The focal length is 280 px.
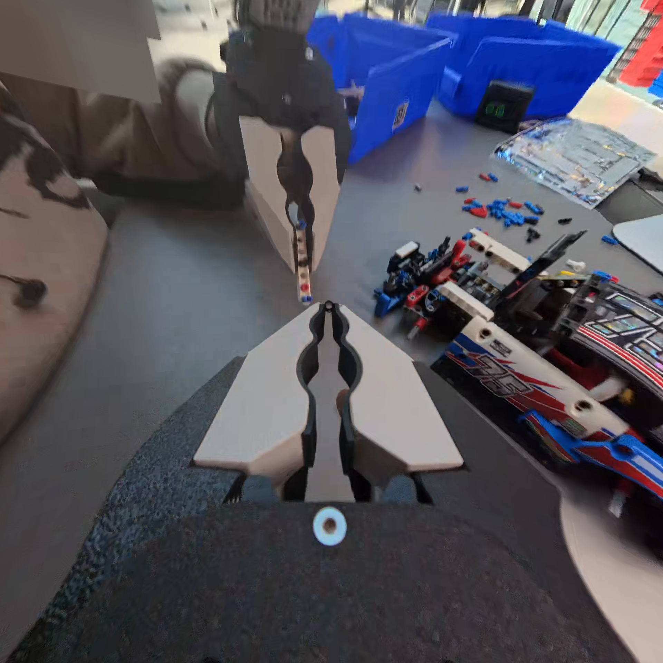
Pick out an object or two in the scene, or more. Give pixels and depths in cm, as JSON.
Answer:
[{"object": "white beam", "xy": [303, 267], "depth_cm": 18.7}]

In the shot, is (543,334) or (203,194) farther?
(203,194)

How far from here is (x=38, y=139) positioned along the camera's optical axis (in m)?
0.22

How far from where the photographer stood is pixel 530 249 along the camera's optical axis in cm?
30.9

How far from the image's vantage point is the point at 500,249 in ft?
0.74

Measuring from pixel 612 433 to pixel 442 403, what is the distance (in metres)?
0.15

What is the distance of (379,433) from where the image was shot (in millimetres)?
70

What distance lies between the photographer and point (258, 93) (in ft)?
0.58

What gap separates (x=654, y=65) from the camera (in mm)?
3221

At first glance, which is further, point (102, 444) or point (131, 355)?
point (131, 355)

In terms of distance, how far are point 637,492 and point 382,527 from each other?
21.6 cm

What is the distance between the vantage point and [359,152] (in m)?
0.38

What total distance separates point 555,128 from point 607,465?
542 millimetres

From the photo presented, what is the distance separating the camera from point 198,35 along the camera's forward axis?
116.50 inches

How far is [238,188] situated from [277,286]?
5.78 inches

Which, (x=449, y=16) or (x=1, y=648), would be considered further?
(x=449, y=16)

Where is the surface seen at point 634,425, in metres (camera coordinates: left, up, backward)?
(-0.162, -0.050, -0.149)

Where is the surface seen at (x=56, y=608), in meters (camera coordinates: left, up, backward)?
(0.043, -0.043, -0.043)
